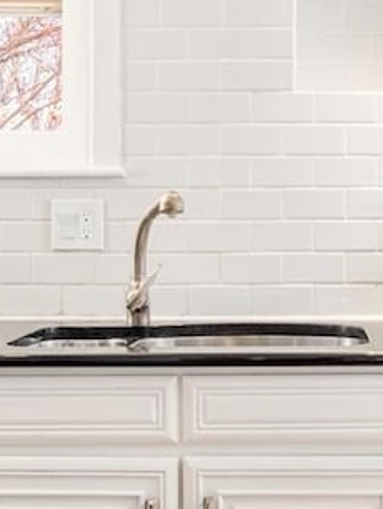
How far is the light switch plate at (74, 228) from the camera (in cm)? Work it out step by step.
Edges: (50, 225), (105, 225)
True span ~ 13.9 cm
Span in the image = 105 - 50 = 55 px
Focal length ~ 1190 px
Depth = focal length * true span / span in the image = 1190 * 13.9 / 55 = 300.7 cm
